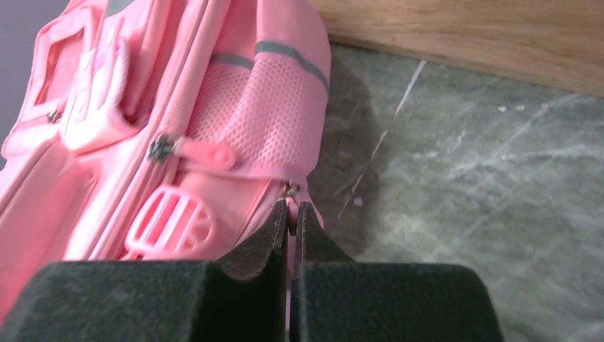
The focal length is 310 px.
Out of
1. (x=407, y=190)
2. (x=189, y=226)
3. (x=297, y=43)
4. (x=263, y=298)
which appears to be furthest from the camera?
(x=407, y=190)

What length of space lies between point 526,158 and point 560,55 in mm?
70

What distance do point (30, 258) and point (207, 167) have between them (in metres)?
0.112

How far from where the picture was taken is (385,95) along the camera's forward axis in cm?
26.1

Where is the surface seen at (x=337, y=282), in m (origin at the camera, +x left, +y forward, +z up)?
(-0.003, 0.032, -0.012)

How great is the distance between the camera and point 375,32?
270 millimetres

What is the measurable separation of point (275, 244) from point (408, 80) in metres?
0.211

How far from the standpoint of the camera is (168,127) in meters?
0.162

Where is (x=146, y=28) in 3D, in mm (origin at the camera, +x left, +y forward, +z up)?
(96, 183, 84)

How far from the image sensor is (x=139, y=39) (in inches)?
7.17

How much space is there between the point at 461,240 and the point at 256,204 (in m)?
0.140

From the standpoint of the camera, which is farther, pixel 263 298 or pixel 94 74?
pixel 94 74

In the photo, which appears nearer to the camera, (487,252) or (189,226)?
(189,226)

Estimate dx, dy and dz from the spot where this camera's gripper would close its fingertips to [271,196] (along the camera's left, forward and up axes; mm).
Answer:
(13, 14, 5)

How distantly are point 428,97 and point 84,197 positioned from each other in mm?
245

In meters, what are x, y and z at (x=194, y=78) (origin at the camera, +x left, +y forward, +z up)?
(0.063, 0.172, 0.051)

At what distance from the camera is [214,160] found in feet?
0.506

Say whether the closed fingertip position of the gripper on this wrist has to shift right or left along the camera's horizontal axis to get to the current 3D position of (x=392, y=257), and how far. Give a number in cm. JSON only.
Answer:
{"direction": "right", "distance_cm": 6.7}

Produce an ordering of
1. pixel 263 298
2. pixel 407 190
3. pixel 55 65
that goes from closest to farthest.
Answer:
pixel 263 298 → pixel 407 190 → pixel 55 65

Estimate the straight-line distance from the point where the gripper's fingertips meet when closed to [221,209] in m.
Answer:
0.038

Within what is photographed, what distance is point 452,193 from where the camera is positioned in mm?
215

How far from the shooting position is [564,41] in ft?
0.649

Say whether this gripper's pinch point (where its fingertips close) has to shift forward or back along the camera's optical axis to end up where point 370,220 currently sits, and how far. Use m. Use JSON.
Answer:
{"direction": "forward", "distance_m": 0.088}

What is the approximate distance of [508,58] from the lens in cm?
21.3

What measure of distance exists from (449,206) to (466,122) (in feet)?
0.209

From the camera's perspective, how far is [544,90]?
0.205m

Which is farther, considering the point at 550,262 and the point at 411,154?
the point at 411,154
